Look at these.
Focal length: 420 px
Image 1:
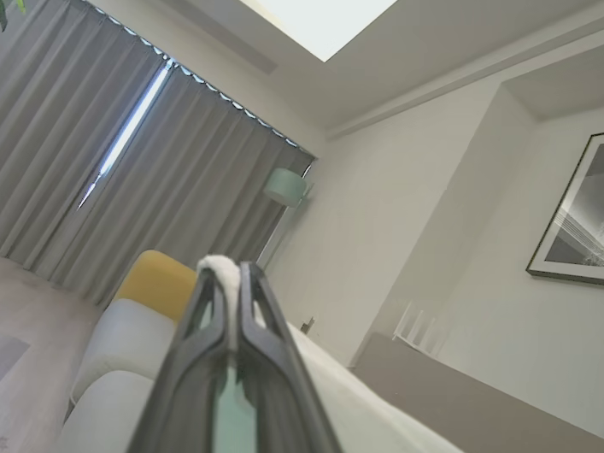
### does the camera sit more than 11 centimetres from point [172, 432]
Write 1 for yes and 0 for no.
0

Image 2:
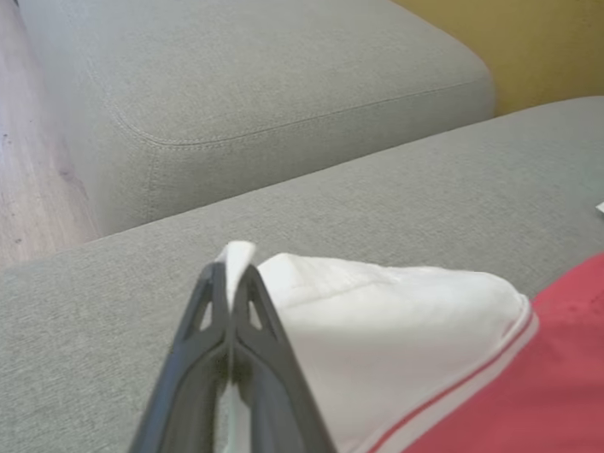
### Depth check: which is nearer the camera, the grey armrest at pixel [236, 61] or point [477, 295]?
point [477, 295]

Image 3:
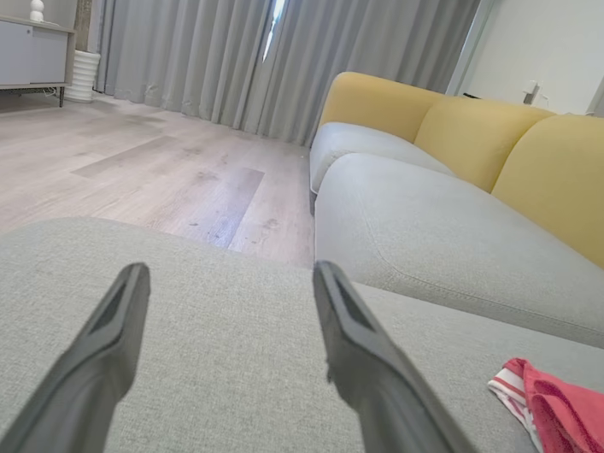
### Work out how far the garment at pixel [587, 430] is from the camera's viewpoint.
26 centimetres

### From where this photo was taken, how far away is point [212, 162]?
233 centimetres

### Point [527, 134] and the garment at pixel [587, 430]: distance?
155 centimetres

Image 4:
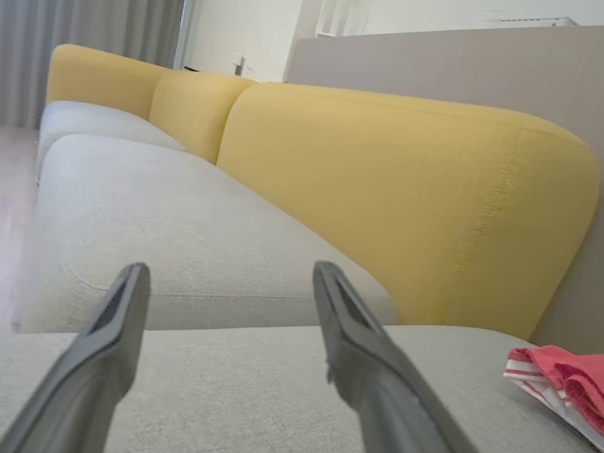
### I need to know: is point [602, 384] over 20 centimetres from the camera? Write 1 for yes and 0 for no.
1

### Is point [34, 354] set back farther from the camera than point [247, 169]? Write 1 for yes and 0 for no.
0

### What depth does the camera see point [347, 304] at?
9 centimetres

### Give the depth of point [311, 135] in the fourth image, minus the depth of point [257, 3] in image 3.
-230 centimetres

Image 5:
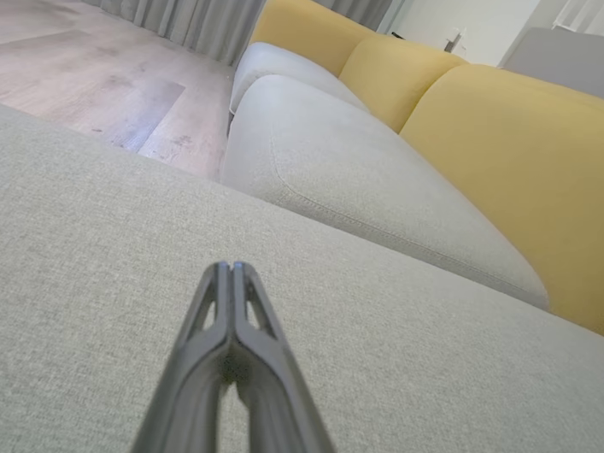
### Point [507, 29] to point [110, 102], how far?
164 centimetres

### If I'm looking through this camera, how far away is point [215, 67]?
310 centimetres

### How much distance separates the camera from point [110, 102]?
152 centimetres

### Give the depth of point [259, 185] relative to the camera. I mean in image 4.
127 centimetres

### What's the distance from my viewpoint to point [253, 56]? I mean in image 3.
352 centimetres

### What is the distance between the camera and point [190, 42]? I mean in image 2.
49 centimetres

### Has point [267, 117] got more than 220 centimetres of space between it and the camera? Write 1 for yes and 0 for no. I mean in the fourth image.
0

